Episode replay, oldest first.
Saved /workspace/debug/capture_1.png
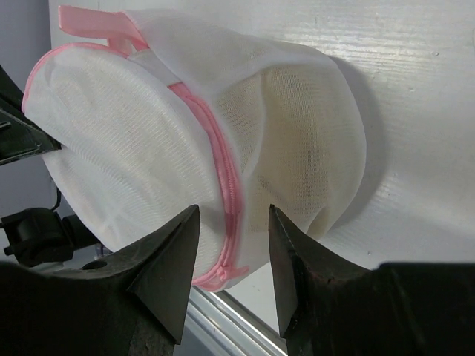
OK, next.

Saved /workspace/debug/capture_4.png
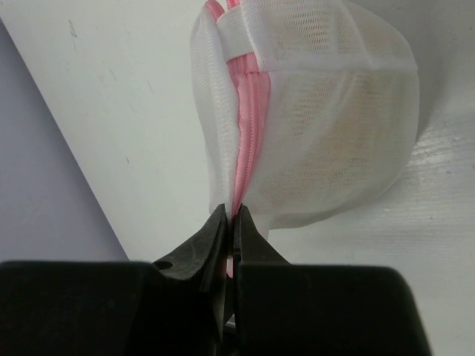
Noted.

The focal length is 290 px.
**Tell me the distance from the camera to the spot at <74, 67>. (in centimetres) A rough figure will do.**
49

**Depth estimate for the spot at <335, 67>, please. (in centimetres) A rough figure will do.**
13

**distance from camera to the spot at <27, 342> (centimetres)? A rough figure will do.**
3

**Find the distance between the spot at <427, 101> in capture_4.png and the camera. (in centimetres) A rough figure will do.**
20

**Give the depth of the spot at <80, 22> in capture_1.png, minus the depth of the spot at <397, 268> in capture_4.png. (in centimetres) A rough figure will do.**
-13

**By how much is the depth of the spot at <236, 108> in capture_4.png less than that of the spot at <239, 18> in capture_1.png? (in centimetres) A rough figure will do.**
16

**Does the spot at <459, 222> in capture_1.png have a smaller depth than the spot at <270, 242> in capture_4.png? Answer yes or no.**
Yes

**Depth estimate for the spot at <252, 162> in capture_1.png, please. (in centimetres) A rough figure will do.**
15

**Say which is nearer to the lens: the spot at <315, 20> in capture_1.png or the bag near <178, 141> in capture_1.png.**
bag near <178, 141> in capture_1.png

